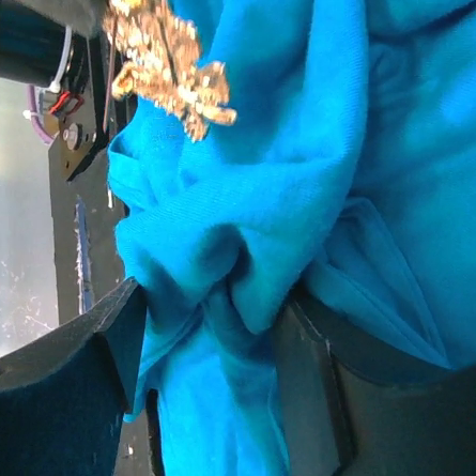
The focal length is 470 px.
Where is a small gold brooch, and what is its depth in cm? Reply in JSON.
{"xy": [154, 37], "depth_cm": 8.1}
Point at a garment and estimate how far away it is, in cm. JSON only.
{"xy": [431, 177], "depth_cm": 11.6}
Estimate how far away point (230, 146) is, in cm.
12.5
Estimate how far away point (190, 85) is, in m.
0.087
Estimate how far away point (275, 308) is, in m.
0.124
